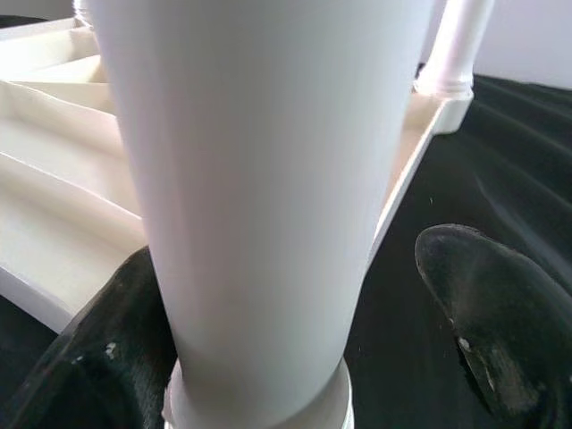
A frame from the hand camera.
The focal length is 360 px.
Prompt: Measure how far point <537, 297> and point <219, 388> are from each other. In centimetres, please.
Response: 5.8

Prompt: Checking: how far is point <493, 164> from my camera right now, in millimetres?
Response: 322

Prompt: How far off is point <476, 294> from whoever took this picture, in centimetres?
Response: 7.3

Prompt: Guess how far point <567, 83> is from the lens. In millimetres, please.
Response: 434

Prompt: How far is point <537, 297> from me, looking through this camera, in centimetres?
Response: 6.1

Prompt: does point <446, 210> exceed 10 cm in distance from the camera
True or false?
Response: true

